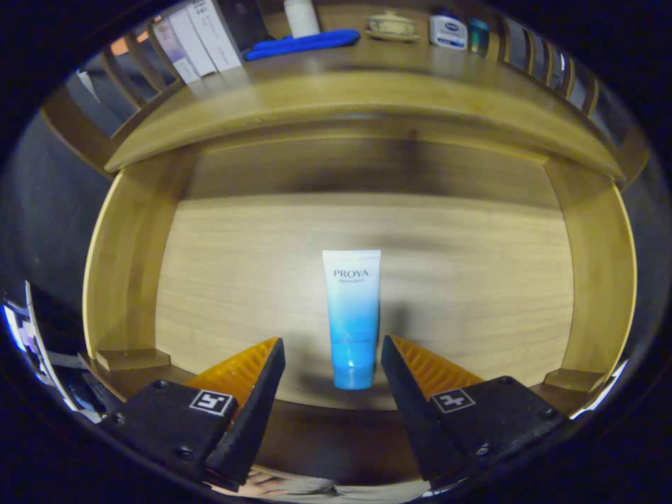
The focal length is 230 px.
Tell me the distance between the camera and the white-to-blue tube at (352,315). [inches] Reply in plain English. The range from the camera to the white-to-blue tube at (352,315) is 6.8 inches.
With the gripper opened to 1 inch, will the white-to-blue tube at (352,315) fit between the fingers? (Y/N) N.
